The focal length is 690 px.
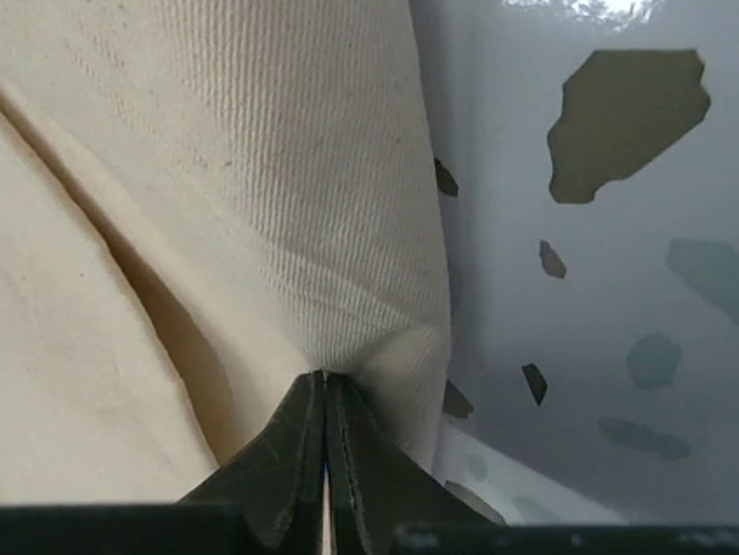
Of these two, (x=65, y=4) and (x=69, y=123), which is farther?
(x=69, y=123)

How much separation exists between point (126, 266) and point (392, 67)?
0.334 ft

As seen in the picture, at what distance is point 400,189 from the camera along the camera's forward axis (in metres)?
0.10

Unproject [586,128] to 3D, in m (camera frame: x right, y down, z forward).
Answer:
(0.026, -0.018, 0.085)

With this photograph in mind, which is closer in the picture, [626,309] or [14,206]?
[626,309]

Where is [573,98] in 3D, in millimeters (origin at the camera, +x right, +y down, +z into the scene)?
(24, -21, 83)

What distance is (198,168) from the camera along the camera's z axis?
113 millimetres

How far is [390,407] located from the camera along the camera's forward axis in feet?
0.43

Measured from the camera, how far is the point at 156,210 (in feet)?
0.46

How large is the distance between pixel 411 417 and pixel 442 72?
67 mm

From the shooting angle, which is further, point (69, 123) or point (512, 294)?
point (69, 123)

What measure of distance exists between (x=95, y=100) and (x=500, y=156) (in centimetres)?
8.1

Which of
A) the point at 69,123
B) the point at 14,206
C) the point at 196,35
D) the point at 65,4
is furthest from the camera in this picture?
the point at 14,206

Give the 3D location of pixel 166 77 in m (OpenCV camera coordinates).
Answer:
(-0.031, -0.031, 0.105)

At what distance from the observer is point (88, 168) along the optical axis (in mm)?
160

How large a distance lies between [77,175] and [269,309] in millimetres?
74

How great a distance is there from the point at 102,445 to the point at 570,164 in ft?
0.62

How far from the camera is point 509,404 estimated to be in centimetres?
12.4

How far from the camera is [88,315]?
0.19m

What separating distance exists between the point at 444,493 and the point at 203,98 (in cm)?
6.5

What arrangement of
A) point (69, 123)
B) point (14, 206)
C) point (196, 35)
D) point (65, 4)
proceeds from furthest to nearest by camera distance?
point (14, 206) > point (69, 123) > point (65, 4) > point (196, 35)

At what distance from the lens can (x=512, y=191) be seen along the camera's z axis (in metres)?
0.10

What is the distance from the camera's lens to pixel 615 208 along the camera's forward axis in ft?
0.29
